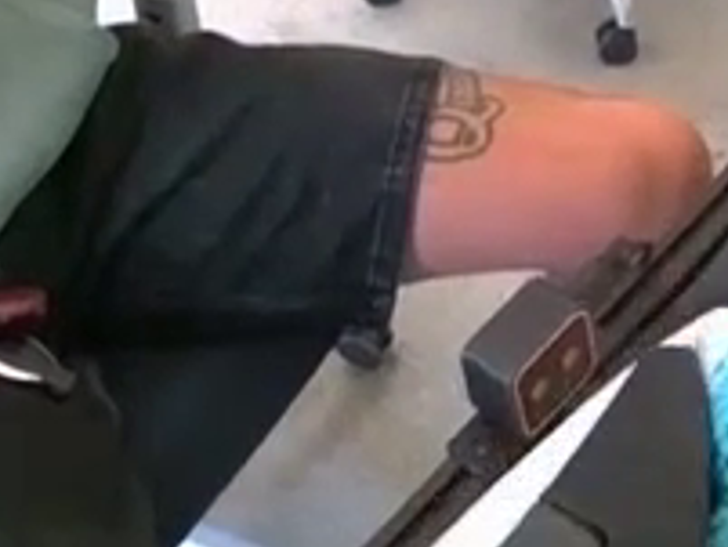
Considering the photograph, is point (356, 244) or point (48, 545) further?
point (356, 244)

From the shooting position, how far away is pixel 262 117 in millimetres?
804

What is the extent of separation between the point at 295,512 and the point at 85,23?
27.58 inches

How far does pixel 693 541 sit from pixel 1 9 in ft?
2.463

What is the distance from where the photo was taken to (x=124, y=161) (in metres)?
0.817

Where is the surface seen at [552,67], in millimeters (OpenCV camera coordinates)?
(270, -295, 1660)

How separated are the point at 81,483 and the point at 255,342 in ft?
0.533

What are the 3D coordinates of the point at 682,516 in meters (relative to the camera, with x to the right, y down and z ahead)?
(0.020, 0.015, 0.073)

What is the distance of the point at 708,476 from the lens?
0.081 metres

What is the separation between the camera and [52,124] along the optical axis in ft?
2.600

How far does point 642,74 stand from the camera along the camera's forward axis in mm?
1627

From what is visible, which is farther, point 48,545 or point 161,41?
point 161,41

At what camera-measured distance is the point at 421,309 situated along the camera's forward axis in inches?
58.18

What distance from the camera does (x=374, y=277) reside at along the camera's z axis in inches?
31.29

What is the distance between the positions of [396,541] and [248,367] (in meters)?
0.378

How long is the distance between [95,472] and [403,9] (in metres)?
1.204

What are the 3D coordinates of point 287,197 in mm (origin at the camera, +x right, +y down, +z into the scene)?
(-45, -50, 790)

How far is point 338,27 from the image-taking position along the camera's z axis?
1794 mm

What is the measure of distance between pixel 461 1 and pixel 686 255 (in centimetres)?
133.1

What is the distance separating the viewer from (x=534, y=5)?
173.9 cm
